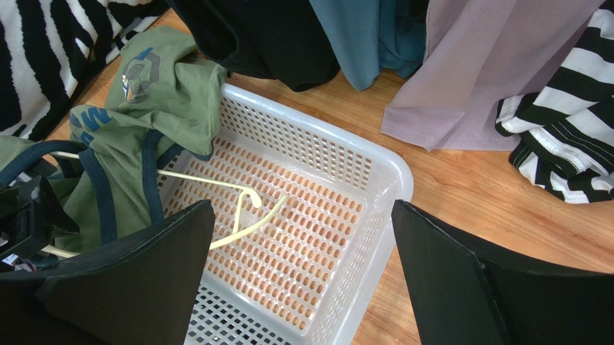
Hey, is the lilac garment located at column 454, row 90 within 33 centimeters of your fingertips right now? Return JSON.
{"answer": true}
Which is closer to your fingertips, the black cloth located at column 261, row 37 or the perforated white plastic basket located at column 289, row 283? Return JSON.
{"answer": "black cloth"}
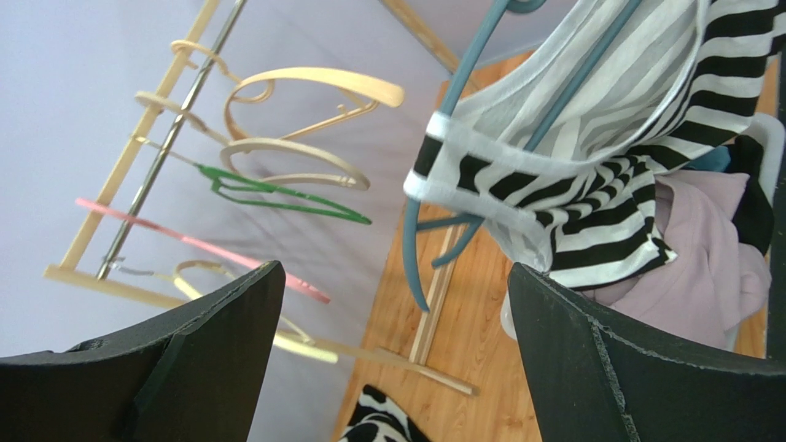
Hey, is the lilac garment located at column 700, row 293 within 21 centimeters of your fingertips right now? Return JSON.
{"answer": false}
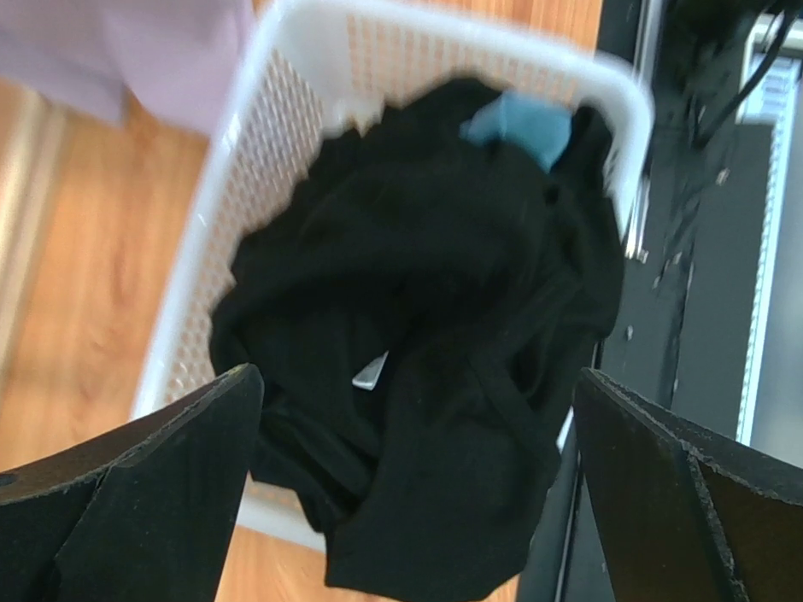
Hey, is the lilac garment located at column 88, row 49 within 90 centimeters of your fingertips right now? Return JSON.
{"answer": true}
